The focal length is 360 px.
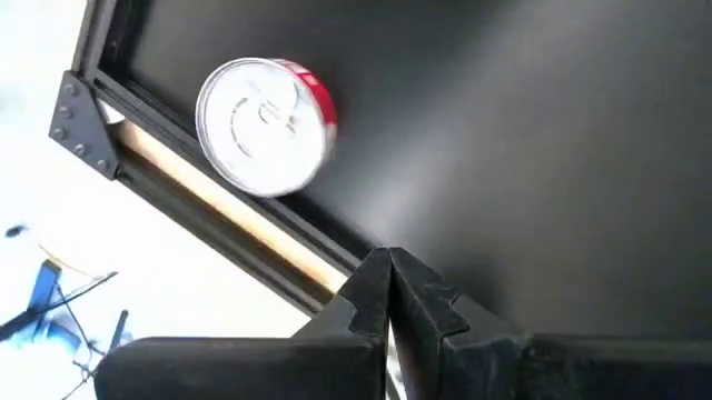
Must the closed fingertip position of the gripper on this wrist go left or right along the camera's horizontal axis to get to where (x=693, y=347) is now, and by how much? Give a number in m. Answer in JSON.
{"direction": "right", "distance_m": 0.023}

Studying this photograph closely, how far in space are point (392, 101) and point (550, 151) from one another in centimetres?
10.7

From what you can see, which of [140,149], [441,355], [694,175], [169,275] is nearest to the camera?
[441,355]

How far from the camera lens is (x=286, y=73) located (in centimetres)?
21.2

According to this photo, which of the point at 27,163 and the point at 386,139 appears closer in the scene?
the point at 386,139

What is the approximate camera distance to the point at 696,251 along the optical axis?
0.233m

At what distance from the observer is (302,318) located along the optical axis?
12.61 inches

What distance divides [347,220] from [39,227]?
0.320m

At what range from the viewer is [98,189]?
318 mm

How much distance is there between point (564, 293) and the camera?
26.6cm

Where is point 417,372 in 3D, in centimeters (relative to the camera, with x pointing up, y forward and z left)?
(-3.5, 7.4, -1.2)

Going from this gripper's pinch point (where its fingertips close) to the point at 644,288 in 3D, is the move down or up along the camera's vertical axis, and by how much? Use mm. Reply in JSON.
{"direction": "down", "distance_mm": 41}

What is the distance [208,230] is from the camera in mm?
297

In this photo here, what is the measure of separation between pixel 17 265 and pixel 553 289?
530mm

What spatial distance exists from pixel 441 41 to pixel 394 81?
1.46 inches

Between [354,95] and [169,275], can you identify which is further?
[169,275]

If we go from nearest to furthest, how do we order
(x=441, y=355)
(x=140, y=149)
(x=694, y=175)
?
(x=441, y=355), (x=694, y=175), (x=140, y=149)

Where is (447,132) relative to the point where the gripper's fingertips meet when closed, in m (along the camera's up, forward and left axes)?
(0.066, 0.131, -0.050)

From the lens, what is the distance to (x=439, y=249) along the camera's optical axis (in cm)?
27.5

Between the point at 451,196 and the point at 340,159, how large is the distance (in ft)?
0.275

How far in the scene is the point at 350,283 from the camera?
7.9 cm

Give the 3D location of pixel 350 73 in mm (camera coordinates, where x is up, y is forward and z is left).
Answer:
(86, 240, 5)

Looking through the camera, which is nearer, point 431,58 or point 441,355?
point 441,355

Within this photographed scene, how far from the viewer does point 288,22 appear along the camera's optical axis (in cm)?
23.7

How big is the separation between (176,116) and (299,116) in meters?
0.115

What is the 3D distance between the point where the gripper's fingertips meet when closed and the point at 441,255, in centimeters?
17.7

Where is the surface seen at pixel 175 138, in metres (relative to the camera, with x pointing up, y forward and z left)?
(0.048, 0.267, 0.136)
